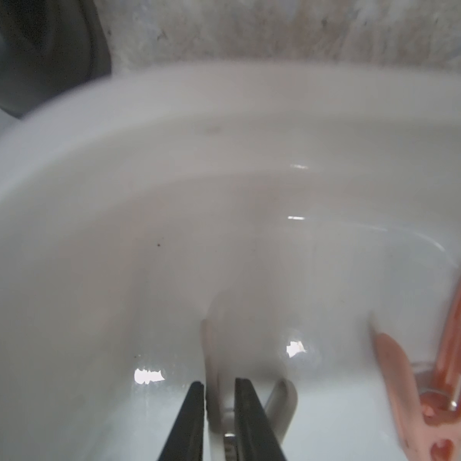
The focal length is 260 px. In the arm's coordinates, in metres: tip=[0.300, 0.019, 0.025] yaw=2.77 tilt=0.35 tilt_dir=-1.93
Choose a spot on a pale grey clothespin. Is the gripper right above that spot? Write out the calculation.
Pale grey clothespin: pixel (209, 350)
Spot straight below the gripper: (220, 376)
Error right in the picture: about -0.004 m
Error up in the picture: about 0.010 m
Picture right, in the arm's axes = (cos(yaw), sin(yaw)) = (cos(2.77), sin(2.77)) = (-0.932, 0.363)
Picture up, in the arm's axes = (-sin(yaw), cos(yaw)) = (-0.363, -0.932)
Move = error right * picture right + error up * picture up = -0.004 * (-0.932, 0.363) + 0.010 * (-0.363, -0.932) = (0.000, -0.011) m
Target = tip + move = (0.300, 0.019) + (0.000, -0.011) = (0.300, 0.008) m
Distance to move = sqrt(0.000^2 + (-0.011)^2) = 0.011 m
Lined up (within 0.02 m)? 0.011 < 0.02, so yes
